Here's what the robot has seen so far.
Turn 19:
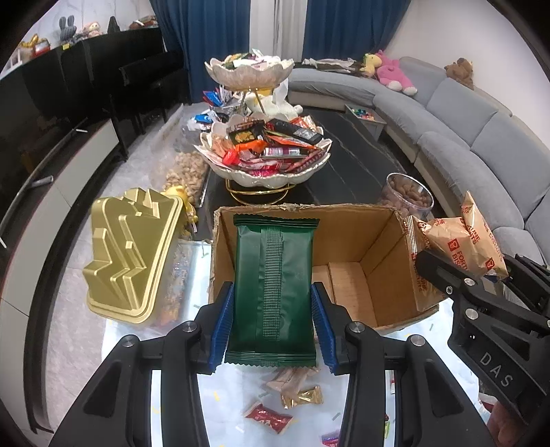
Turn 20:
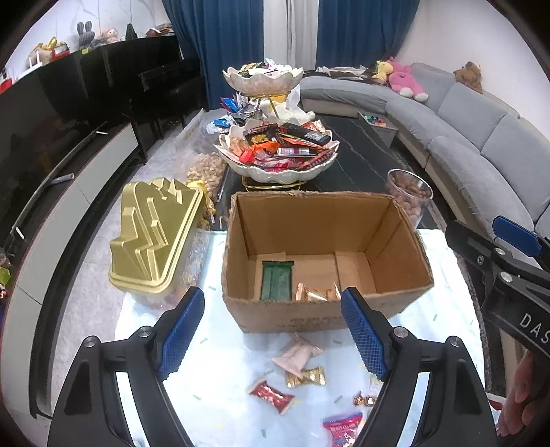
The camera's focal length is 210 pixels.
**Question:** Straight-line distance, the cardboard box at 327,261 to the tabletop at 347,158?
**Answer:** 41 cm

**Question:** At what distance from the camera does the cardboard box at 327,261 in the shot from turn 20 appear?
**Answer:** 37 cm

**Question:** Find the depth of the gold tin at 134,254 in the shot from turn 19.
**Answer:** 21 cm

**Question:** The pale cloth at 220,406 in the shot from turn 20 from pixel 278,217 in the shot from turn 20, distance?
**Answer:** 30 cm

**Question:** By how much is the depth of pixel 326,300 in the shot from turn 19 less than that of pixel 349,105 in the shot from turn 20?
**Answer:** 137 cm

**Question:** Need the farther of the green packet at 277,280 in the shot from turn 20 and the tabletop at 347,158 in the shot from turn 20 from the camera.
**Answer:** the tabletop

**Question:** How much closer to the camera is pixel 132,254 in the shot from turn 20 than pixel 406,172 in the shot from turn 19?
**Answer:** 103 cm

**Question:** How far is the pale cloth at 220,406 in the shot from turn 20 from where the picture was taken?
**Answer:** 22 cm

